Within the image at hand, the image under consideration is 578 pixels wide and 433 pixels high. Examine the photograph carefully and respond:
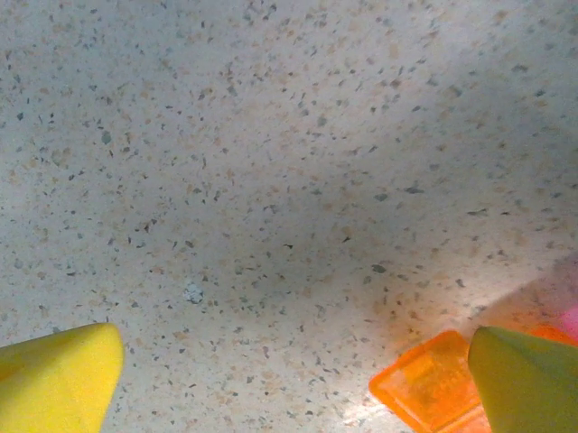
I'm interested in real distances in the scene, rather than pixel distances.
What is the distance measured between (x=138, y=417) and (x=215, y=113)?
0.13m

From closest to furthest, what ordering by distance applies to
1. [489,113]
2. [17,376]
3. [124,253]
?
[17,376], [489,113], [124,253]

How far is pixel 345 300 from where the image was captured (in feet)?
0.43

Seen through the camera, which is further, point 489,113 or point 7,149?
point 7,149

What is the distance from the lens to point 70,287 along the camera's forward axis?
0.15 metres

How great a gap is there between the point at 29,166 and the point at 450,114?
0.17m

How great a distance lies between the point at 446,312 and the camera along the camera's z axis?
12.8 cm

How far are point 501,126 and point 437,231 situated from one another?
1.67 inches

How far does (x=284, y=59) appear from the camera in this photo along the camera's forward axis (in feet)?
0.42

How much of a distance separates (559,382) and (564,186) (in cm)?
8.3

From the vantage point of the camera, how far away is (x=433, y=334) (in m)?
0.13

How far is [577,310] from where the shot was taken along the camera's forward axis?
12.3cm

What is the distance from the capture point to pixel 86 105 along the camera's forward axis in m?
0.14

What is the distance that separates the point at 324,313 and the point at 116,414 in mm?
100

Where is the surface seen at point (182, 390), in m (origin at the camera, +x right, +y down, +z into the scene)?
(-0.044, 0.072, 0.143)

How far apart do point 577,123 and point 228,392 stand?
6.37 inches

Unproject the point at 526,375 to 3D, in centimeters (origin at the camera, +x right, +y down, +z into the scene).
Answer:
(4.9, 3.3, 7.2)

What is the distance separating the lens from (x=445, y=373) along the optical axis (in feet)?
0.41

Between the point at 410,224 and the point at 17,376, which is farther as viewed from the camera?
the point at 410,224

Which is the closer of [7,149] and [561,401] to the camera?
[561,401]

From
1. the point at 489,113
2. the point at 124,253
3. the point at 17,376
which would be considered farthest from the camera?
the point at 124,253

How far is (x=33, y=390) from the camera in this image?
65 millimetres

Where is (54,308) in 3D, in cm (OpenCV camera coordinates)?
(-10.0, 3.9, 14.8)
